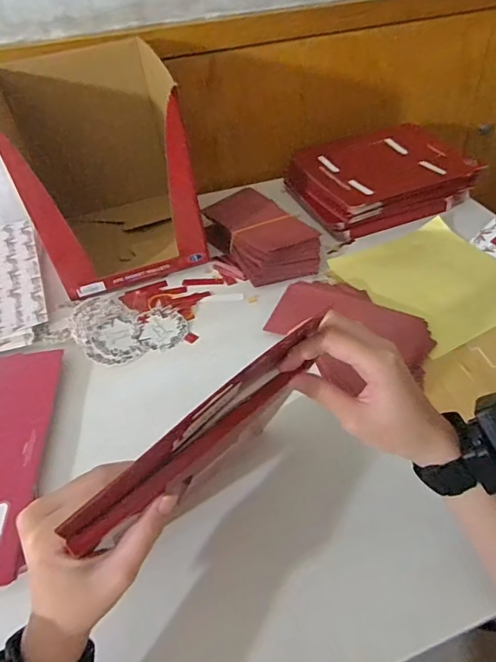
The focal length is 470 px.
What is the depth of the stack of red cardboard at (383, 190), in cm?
79.6
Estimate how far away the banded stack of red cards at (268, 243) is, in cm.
70.8
